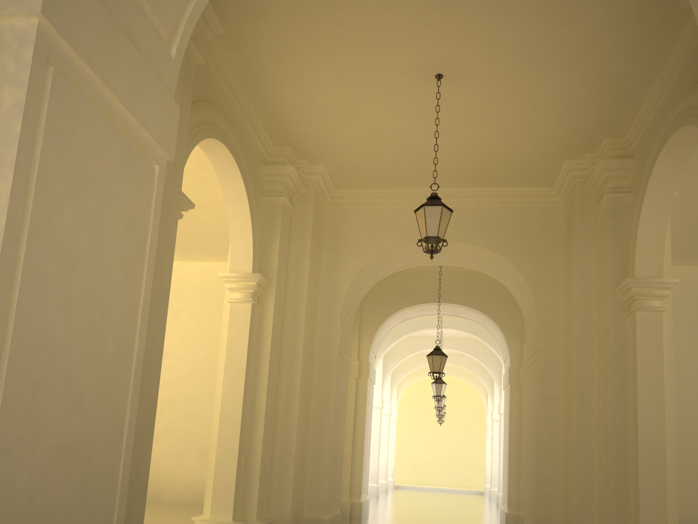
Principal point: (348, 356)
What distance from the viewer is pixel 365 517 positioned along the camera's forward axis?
609 inches

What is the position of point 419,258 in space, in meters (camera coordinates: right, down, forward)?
(1.44, -2.01, 12.22)

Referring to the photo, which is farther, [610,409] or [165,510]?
[165,510]

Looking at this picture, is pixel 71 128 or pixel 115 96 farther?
pixel 115 96

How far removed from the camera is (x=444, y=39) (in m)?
7.24

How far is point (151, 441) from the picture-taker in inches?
228

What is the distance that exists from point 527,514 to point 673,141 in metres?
6.70

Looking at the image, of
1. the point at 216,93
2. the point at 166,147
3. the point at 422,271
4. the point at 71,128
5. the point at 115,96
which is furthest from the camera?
the point at 422,271

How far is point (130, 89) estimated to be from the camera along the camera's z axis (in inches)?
146

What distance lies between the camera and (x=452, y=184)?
11022 mm

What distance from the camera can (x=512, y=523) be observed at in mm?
14378

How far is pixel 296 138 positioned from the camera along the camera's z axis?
9755 millimetres

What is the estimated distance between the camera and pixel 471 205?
36.9 ft

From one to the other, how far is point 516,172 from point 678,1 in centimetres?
406

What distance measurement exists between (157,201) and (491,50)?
5.22 m

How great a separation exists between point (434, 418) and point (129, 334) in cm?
3406

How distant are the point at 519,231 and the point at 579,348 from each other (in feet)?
8.89

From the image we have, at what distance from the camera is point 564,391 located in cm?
1030

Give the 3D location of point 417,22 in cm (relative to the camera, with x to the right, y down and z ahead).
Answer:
(80, -392, 700)

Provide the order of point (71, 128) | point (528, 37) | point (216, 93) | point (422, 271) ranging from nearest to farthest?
1. point (71, 128)
2. point (528, 37)
3. point (216, 93)
4. point (422, 271)

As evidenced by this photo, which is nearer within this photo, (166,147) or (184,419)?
(166,147)

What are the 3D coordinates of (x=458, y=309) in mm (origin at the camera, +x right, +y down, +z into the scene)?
(2934, -1284, 16011)

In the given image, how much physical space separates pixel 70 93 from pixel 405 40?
527 cm
